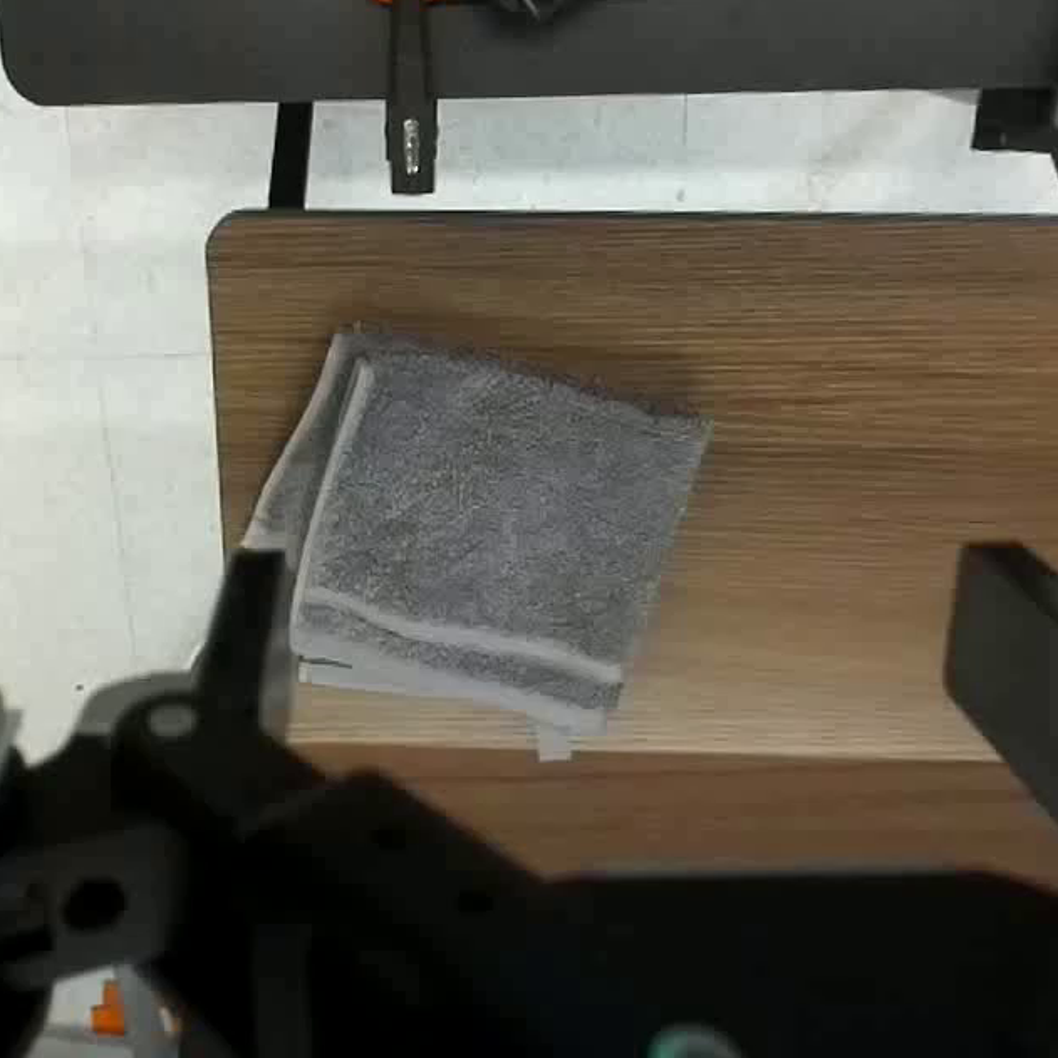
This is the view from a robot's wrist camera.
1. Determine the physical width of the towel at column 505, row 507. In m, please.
0.188 m
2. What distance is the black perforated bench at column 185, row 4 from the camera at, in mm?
482 mm
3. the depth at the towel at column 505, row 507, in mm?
551 mm
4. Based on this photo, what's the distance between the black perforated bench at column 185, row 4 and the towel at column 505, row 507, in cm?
24.8 cm
